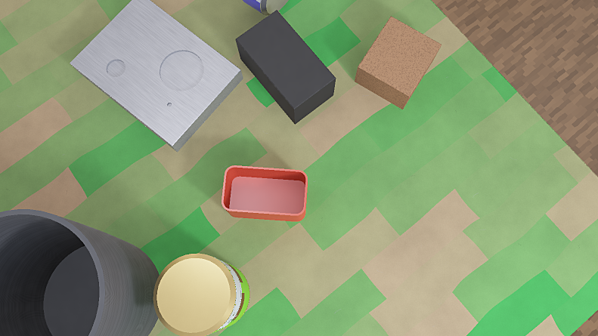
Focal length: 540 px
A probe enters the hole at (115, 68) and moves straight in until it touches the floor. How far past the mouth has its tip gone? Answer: about 0.4 centimeters
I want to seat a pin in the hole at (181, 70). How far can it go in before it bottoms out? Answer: about 0.3 centimeters
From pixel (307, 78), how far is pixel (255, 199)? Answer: about 13.8 centimeters
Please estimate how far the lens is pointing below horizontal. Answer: about 77 deg
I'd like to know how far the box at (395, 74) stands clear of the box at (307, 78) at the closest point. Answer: about 2.9 centimeters
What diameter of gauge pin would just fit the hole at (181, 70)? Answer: about 4.7 centimeters
